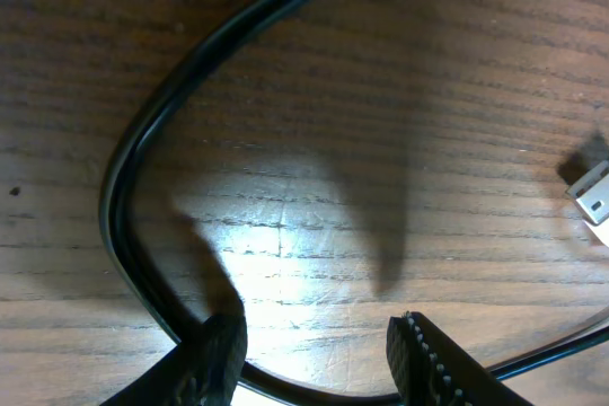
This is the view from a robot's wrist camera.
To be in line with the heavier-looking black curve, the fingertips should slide 13 millimetres to the left.
